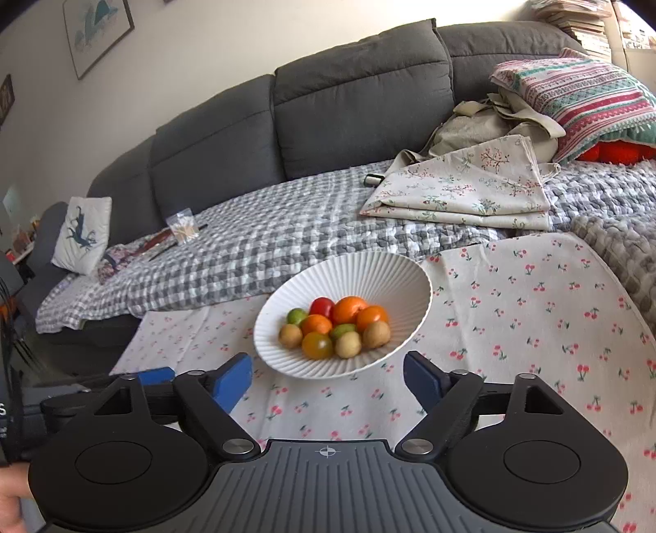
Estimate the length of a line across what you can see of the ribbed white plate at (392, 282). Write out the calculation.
Physical span ≈ 21.0 cm
Edges: (258, 352), (428, 278)
Span in the image = sqrt((428 - 258)^2 + (352 - 278)^2) = 185 px
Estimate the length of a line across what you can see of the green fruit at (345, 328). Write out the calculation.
Physical span ≈ 2.9 cm
Edges: (330, 336), (354, 324)
Span in the image = sqrt((354 - 330)^2 + (336 - 324)^2) = 27 px
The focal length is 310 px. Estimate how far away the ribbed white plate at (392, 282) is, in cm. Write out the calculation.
Distance from the camera = focal length * physical span / span in the image = 310 * 21.0 / 185 = 35.2 cm
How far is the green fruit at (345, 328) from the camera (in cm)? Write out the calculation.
Distance from the camera = focal length * physical span / span in the image = 310 * 2.9 / 27 = 33.3 cm
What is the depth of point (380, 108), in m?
0.762
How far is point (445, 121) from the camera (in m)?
0.728
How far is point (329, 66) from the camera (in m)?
0.793
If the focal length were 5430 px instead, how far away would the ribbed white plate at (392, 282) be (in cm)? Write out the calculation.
Distance from the camera = focal length * physical span / span in the image = 5430 * 21.0 / 185 = 616.4 cm
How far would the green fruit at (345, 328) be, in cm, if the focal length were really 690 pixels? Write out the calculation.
Distance from the camera = focal length * physical span / span in the image = 690 * 2.9 / 27 = 74.1 cm
